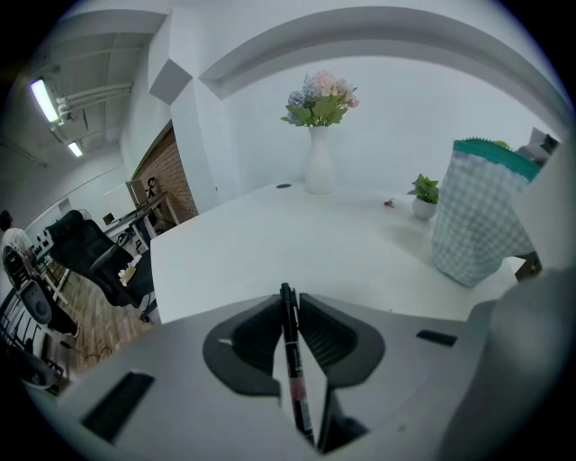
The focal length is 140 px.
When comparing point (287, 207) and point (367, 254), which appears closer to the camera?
point (367, 254)

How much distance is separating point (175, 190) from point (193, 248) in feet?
6.905

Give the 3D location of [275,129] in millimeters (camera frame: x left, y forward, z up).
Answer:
(77, 638, 551)

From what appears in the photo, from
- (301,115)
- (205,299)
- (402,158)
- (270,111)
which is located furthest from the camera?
(270,111)

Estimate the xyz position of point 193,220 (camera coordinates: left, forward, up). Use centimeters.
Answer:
(30.6, 37.6, 3.2)

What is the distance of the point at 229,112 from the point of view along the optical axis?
2.238 feet

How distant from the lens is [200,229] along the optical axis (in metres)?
0.312

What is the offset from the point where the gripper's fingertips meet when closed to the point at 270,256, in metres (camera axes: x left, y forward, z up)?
(0.038, 0.094, 0.013)

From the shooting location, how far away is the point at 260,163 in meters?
0.796

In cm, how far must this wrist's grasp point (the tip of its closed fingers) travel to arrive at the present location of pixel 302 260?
8.0

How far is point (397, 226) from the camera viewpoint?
0.231 meters

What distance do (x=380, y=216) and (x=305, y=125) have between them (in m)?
0.332

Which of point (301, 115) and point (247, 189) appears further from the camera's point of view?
point (247, 189)

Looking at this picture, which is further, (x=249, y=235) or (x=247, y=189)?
(x=247, y=189)

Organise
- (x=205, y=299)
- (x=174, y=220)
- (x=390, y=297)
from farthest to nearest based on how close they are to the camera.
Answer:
(x=174, y=220) > (x=205, y=299) > (x=390, y=297)

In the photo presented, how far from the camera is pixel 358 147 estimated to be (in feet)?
1.703

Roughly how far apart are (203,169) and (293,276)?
95.5cm

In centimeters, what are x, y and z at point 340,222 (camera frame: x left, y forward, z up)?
(-10.3, 26.6, 1.5)

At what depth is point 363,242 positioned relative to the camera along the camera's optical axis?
205mm

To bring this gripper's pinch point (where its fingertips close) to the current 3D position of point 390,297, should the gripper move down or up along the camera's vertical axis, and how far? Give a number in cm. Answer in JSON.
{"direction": "down", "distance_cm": 2.1}

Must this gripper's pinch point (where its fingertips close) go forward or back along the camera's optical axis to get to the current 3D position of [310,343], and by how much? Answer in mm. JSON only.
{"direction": "back", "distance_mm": 23}

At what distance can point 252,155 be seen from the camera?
78.9 centimetres

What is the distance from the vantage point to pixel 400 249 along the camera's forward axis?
177 millimetres

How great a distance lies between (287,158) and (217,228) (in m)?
0.583

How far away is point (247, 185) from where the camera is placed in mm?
942

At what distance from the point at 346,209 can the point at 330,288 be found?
0.742 feet

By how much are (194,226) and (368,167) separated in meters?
0.719
